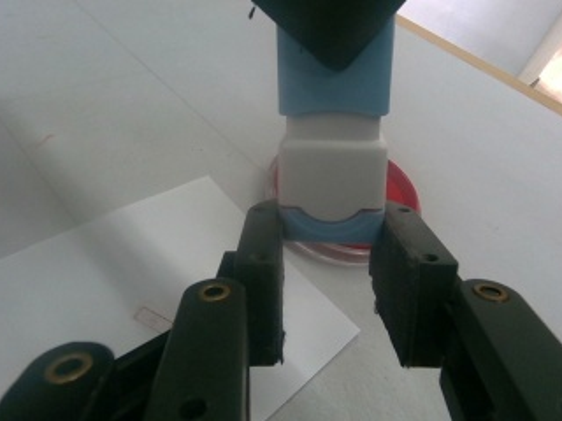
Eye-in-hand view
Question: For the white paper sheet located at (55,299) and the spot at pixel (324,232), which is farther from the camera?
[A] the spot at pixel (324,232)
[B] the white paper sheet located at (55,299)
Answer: [B] the white paper sheet located at (55,299)

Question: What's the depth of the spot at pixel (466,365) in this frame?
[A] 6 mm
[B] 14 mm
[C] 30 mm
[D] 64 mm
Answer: [D] 64 mm

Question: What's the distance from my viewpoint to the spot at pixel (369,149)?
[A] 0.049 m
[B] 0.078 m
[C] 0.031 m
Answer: [B] 0.078 m

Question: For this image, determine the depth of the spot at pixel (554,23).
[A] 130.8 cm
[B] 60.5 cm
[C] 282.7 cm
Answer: [A] 130.8 cm

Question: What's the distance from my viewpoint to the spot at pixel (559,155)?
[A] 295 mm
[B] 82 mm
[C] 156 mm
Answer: [A] 295 mm

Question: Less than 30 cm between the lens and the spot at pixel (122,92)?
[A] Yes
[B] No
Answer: [A] Yes

